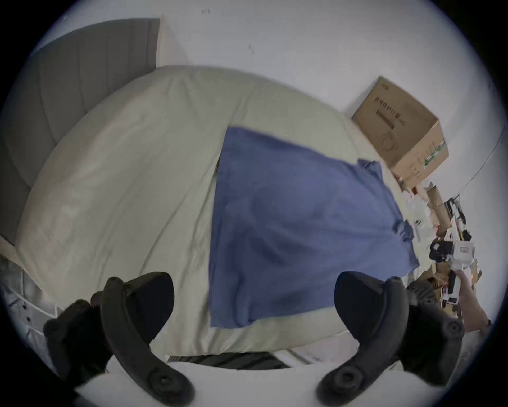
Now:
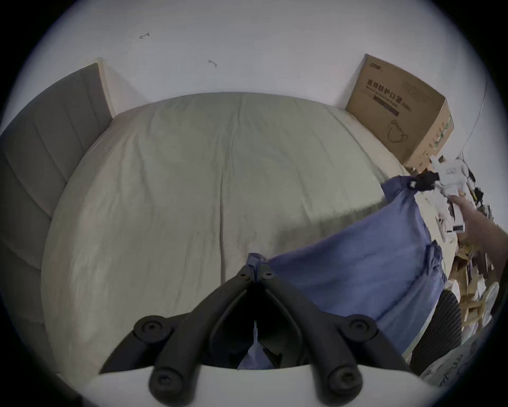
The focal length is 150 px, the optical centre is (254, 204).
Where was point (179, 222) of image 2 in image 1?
[207, 117]
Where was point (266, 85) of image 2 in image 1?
[288, 79]
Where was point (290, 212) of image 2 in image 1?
[280, 135]
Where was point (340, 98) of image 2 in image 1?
[348, 108]
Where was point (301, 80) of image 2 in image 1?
[317, 83]
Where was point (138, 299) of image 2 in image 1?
[158, 142]
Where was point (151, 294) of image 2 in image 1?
[171, 141]
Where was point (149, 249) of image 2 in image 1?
[181, 122]
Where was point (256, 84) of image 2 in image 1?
[280, 76]
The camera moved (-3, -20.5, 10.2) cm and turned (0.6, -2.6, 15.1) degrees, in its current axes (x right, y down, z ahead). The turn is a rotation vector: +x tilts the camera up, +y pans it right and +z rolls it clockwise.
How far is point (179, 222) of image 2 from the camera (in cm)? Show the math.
In image 1: (207, 117)
Lens distortion: too large to triangulate
Depth by eye ≈ 22.7 cm
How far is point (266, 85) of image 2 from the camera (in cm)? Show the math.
In image 1: (288, 79)
Lens distortion: too large to triangulate
Depth by eye ≈ 66.3 cm
